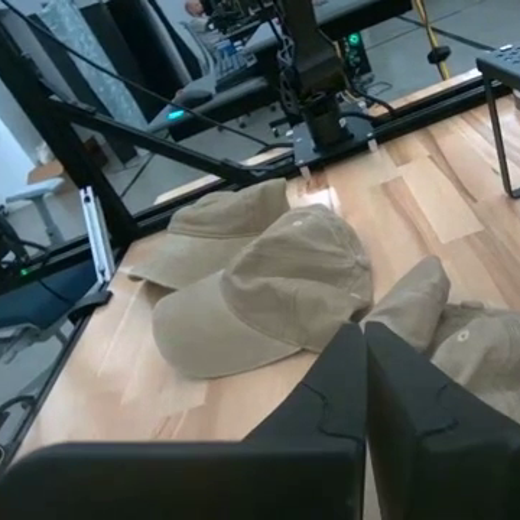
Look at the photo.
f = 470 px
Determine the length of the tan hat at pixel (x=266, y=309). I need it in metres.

0.202 m

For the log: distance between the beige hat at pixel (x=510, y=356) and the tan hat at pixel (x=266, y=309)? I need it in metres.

0.193 m

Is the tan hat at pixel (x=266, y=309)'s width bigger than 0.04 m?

Yes

